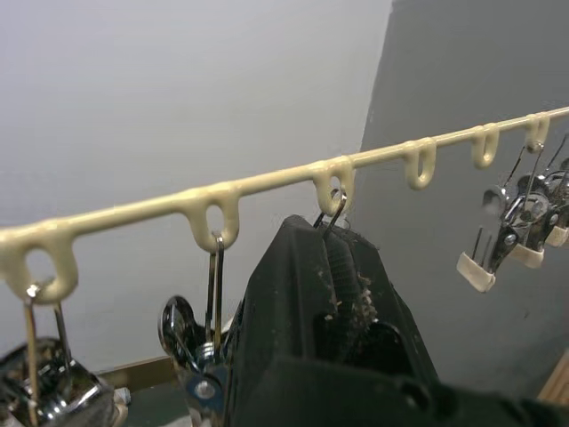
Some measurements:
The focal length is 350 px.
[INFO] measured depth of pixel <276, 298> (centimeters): 6.5
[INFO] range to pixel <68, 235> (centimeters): 8.0
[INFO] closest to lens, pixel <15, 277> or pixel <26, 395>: pixel <15, 277>
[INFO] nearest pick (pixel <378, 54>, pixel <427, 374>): pixel <427, 374>
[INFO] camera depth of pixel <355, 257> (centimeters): 7.7
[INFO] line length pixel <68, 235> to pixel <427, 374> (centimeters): 8.1
